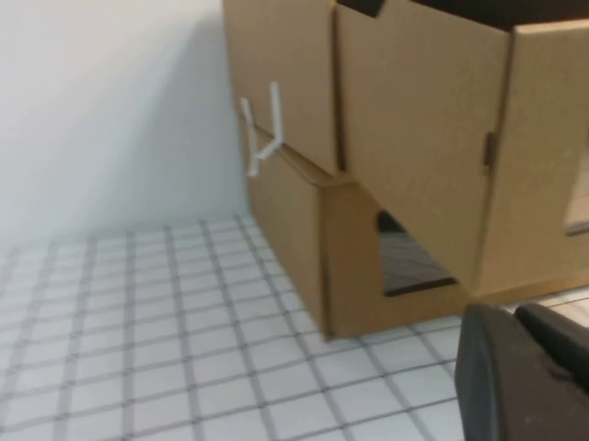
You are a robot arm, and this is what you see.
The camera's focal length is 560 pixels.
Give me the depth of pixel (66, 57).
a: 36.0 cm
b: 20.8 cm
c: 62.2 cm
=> c
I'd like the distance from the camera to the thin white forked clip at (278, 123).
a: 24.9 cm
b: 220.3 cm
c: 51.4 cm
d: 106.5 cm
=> c
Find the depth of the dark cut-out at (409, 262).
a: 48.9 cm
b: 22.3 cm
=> a
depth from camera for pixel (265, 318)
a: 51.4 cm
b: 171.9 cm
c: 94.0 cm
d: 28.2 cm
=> a
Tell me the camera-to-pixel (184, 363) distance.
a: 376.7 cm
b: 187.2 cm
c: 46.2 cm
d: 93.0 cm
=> c
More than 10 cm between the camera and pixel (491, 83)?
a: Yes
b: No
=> a
